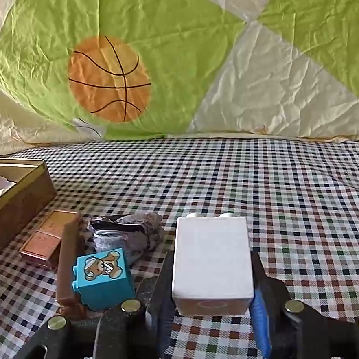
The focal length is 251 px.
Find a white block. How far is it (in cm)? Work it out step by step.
Location: (213, 263)
Opposite edges: (173, 265), (251, 264)
Span in pixels = √((251 − 173)² + (265 − 264)²) = 78 px
Real span ≈ 3.1 cm
Distance from the camera = focal length × real span ÷ span in pixels = 251 × 3.1 ÷ 78 = 10.0 cm
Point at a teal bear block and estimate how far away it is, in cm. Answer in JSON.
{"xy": [104, 278], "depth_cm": 15.4}
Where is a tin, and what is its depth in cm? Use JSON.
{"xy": [15, 194], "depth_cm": 22.8}
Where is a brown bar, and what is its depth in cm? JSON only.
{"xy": [67, 263], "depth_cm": 17.2}
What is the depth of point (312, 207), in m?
0.270
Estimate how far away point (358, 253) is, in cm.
20.4
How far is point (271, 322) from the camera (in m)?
0.071
